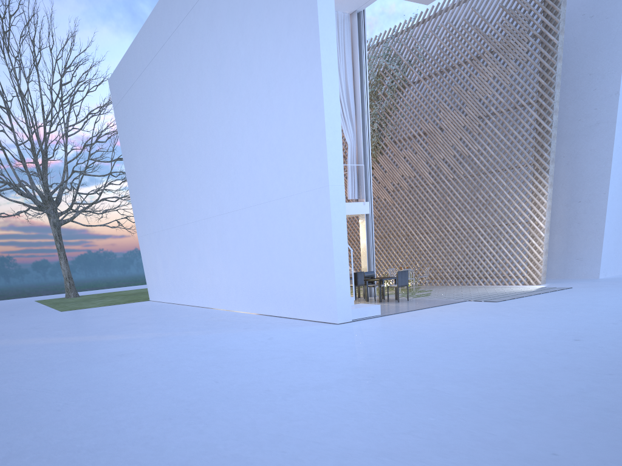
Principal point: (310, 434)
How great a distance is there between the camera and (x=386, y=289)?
29.7 ft

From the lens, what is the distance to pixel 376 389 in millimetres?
2915

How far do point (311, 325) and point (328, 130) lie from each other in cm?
190

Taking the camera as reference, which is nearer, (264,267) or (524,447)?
(524,447)

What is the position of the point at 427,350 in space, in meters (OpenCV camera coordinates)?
(0.90, -0.64, 3.83)

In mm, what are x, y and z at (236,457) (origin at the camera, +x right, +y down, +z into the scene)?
(-316, 100, 2119)

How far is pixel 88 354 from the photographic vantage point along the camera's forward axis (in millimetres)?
5017

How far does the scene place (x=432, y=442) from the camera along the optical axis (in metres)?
2.10

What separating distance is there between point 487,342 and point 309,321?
2520 millimetres

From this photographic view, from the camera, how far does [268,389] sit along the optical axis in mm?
3123

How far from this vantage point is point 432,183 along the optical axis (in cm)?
853

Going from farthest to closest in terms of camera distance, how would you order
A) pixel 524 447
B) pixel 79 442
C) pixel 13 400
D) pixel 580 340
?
pixel 580 340, pixel 13 400, pixel 79 442, pixel 524 447

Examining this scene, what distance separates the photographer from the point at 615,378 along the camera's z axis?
272cm

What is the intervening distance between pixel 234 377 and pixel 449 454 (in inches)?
77.1

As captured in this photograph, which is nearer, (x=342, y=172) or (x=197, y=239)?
(x=342, y=172)

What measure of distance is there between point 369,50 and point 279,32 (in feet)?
16.2

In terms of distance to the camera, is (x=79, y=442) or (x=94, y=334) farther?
(x=94, y=334)

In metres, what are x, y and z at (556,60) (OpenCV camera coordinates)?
(3.27, -4.97, 6.66)

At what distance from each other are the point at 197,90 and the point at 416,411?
266 inches

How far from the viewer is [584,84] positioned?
7.28m

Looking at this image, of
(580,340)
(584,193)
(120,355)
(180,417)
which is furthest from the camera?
(584,193)

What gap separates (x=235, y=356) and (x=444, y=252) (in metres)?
5.89

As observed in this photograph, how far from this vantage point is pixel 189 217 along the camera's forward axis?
8.35 m
